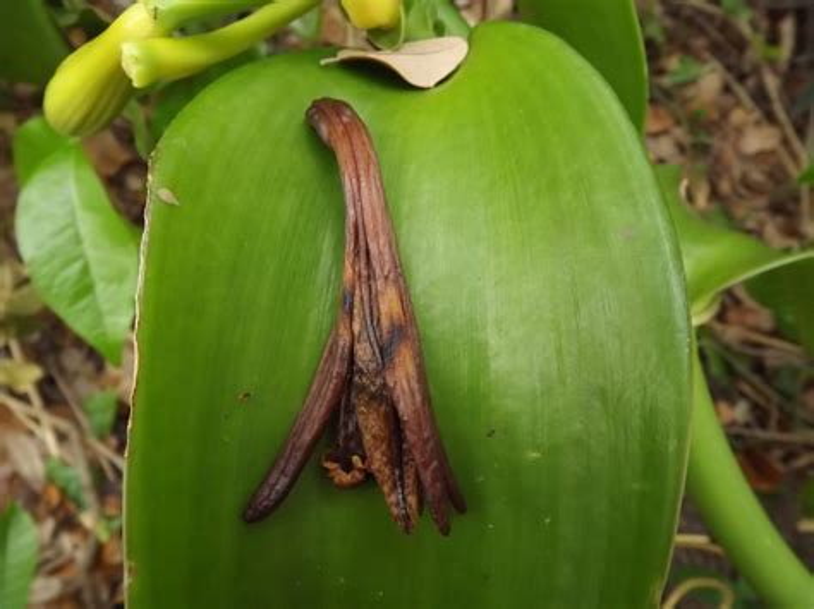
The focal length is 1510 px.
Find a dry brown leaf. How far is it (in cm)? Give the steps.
Pixel: (414, 59)
Edge pixels: (321, 62), (466, 55)
Span in the image = sqrt((466 - 321)**2 + (62 - 55)**2) = 145 px
True span ~ 2.6 cm
Depth = focal length * true span / span in the image = 1510 * 2.6 / 145 = 27.1 cm
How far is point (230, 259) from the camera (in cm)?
24.9
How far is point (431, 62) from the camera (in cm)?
27.2
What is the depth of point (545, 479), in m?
0.245
